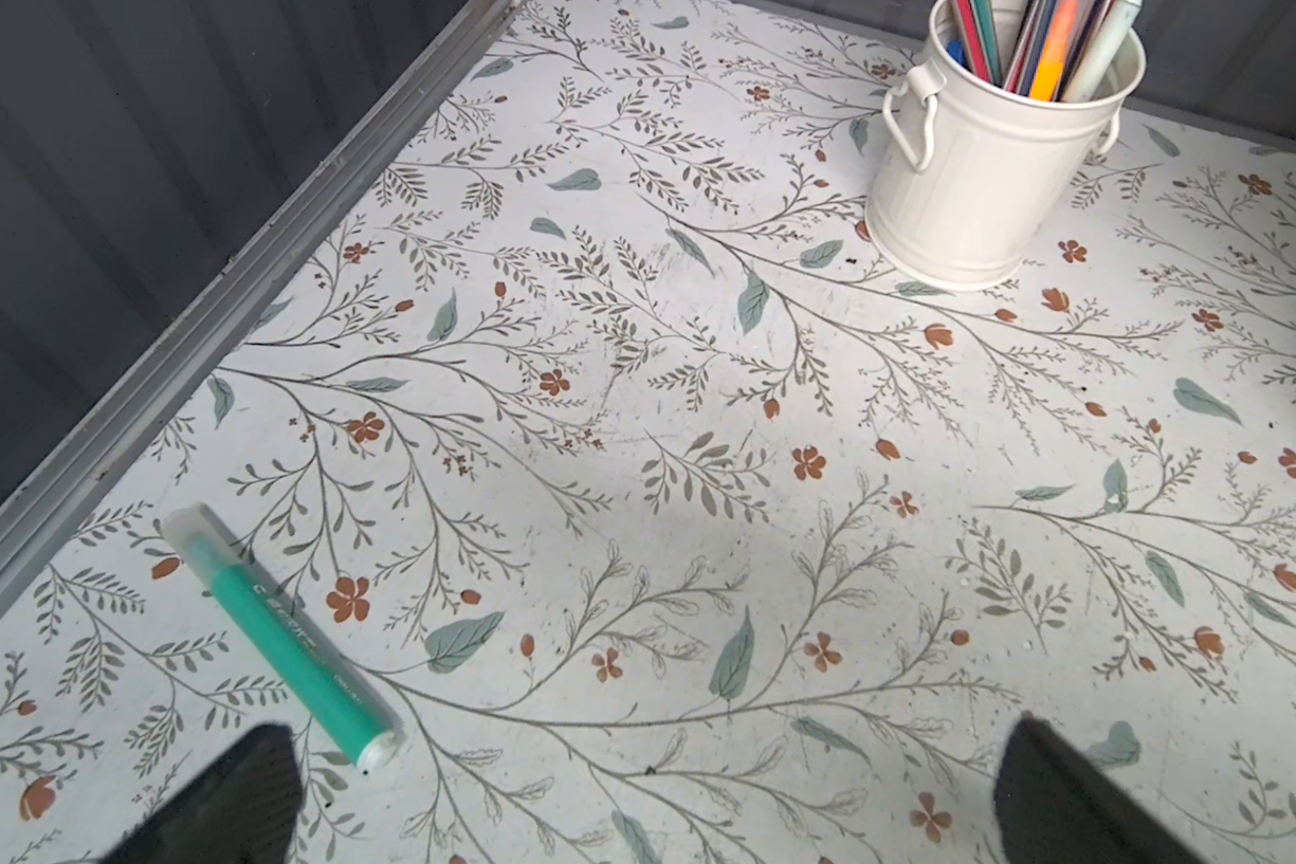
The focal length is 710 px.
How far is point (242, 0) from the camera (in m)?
0.395
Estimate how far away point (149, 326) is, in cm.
39.2
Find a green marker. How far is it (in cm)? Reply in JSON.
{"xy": [309, 666], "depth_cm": 26.9}
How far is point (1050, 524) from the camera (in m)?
0.320
